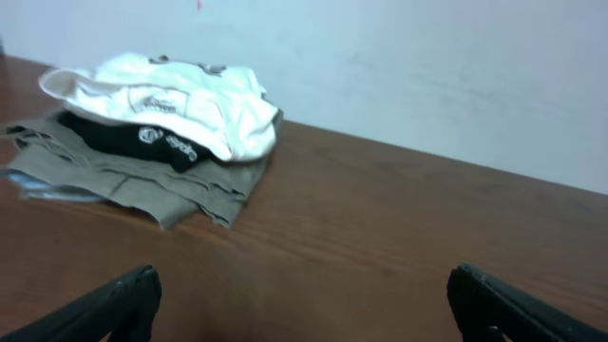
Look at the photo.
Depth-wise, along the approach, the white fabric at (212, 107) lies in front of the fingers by 0.277 meters.
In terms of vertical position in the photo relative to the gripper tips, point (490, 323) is further down.
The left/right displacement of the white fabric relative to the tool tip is 0.108 meters to the left.
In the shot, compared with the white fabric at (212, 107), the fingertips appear lower.
